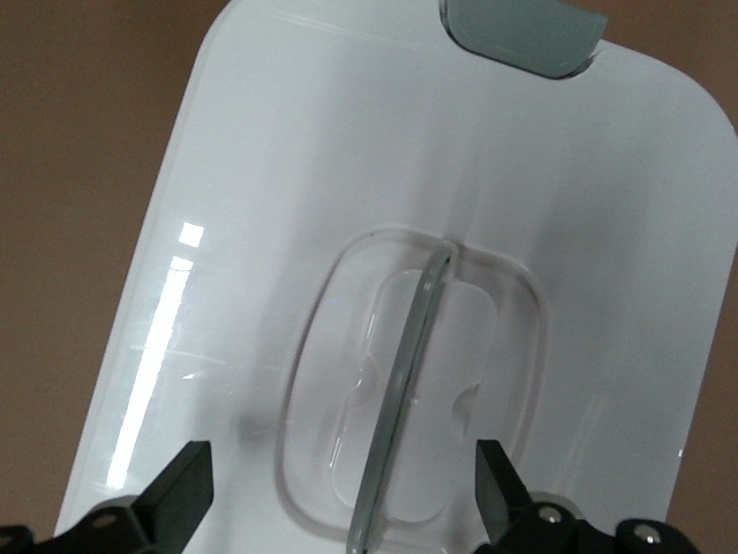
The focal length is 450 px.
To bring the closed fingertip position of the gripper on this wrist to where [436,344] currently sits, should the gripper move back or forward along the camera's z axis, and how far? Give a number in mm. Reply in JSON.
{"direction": "forward", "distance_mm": 20}

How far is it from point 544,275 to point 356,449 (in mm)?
106

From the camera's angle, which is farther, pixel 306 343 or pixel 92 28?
pixel 92 28

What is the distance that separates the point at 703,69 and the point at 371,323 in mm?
341

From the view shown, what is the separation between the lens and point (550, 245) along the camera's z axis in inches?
7.34

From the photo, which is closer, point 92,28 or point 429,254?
point 429,254

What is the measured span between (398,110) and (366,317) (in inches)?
3.37

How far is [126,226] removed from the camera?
0.300 m

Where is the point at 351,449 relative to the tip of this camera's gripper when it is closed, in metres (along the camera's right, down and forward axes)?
(0.002, 0.006, 0.017)

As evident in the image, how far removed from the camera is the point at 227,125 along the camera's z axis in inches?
6.85

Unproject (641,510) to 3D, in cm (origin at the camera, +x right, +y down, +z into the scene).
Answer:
(11.6, 9.9, 19.1)

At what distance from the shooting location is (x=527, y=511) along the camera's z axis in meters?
0.107

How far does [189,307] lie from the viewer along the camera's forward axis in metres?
0.173

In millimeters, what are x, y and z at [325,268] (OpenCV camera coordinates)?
(-19, -5, 180)

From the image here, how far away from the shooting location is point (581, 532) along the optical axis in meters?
0.100

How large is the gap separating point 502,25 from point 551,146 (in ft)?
0.186

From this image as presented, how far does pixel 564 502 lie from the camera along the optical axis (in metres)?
0.173

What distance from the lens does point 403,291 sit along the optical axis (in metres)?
0.182

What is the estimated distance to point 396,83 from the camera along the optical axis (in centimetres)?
18.2

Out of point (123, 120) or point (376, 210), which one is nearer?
point (376, 210)

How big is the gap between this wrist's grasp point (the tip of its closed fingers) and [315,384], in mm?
29

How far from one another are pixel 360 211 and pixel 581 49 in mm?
120

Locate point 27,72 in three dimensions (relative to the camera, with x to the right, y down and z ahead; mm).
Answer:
(-228, -139, 294)

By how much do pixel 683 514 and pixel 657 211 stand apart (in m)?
0.282

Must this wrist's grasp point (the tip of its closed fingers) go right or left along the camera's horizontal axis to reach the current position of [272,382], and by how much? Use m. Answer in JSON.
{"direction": "left", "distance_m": 0.029}
